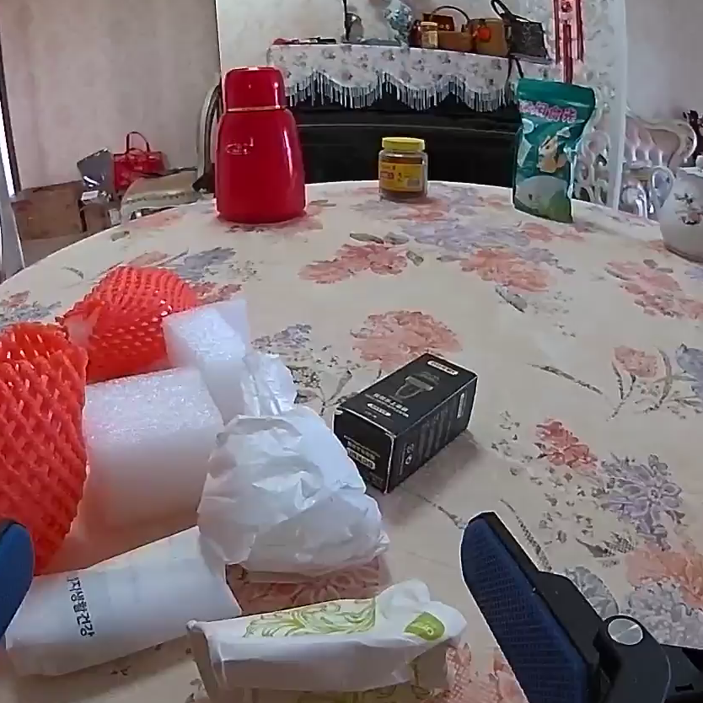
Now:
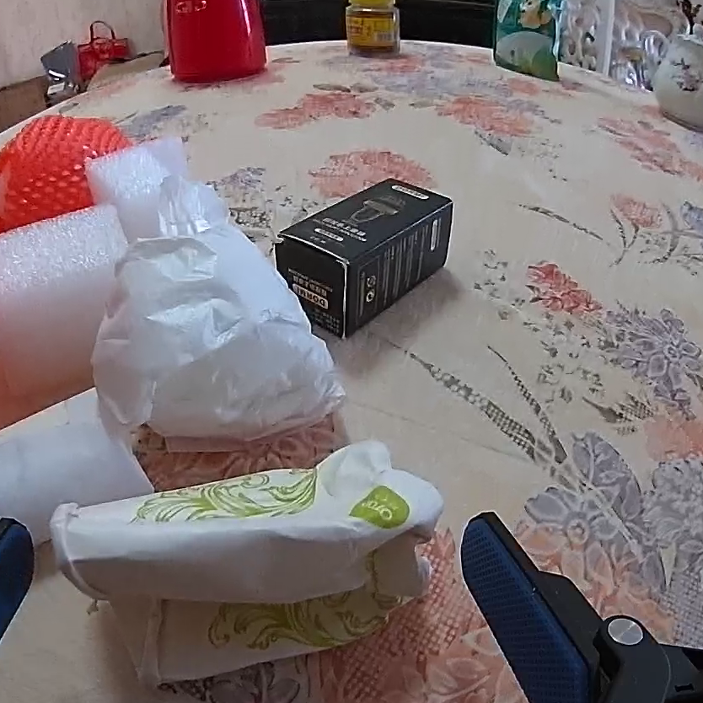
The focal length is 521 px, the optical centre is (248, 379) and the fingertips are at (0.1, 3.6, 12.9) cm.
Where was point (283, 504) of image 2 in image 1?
[353, 625]
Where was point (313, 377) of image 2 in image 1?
[367, 529]
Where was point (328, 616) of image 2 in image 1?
out of view
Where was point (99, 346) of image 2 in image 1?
[205, 500]
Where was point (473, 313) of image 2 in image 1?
[489, 470]
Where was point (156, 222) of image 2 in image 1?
[239, 391]
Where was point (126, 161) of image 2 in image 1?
[200, 322]
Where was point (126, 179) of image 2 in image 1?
[205, 343]
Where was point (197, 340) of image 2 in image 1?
[290, 504]
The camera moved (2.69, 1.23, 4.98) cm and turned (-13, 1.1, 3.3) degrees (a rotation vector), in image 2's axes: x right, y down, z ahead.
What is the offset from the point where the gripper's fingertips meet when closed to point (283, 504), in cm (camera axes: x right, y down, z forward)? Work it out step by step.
Match in image 1: (353, 625)
Lens distortion: too large to triangulate
Estimated depth ≈ 12.0 cm
Right of the camera = (x - centre x) · depth / focal length = (283 - 248) · 12.0 / 521 = 0.8 cm
Down from the camera = (y - centre y) · depth / focal length = (504 - 379) · 12.0 / 521 = 2.9 cm
Offset = (right, down, depth) - fingertips = (0.8, 2.9, 12.0) - (0.1, 3.6, 12.9) = (0.7, -0.7, -0.9) cm
Between the fingers? yes
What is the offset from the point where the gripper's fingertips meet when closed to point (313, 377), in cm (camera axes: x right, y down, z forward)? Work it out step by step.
Match in image 1: (367, 529)
Lens distortion: too large to triangulate
Estimated depth ≈ 16.5 cm
Right of the camera = (x - centre x) · depth / focal length = (313 - 248) · 16.5 / 521 = 2.1 cm
Down from the camera = (y - centre y) · depth / focal length = (377 - 379) · 16.5 / 521 = -0.1 cm
Offset = (right, down, depth) - fingertips = (2.1, -0.1, 16.5) - (0.1, 3.6, 12.9) = (2.0, -3.7, 3.6) cm
Between the fingers? no
